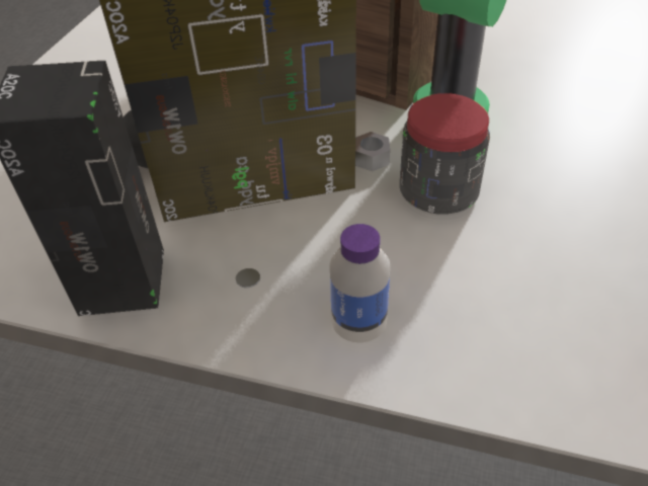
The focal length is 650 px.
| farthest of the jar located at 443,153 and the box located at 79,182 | jar |
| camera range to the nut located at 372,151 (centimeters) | 68.8 |
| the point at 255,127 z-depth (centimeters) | 59.5 |
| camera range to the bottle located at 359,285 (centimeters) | 49.1 |
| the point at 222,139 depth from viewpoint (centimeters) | 59.7 |
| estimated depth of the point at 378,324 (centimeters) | 53.3 |
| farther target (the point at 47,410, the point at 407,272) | point at 47,410 |
